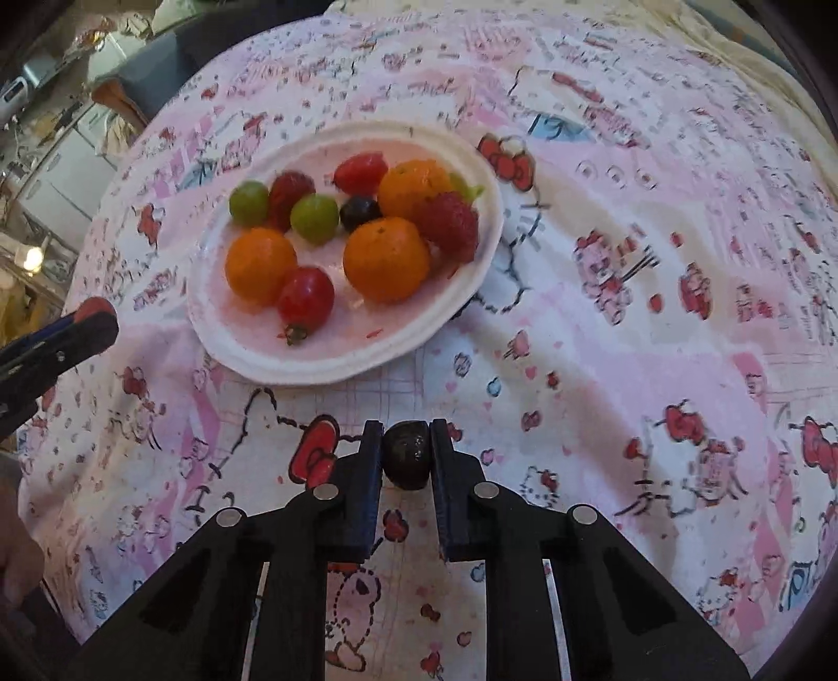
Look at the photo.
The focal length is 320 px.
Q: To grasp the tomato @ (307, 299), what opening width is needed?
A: 0.031 meters.
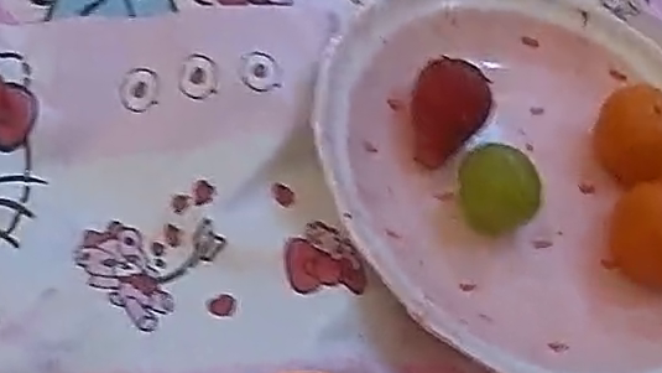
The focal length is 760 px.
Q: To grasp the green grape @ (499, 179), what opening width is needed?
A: 0.031 meters.
